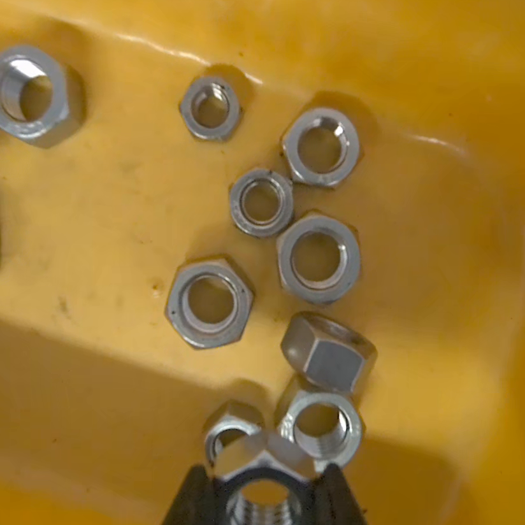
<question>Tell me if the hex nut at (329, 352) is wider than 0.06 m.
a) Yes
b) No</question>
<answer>b) No</answer>
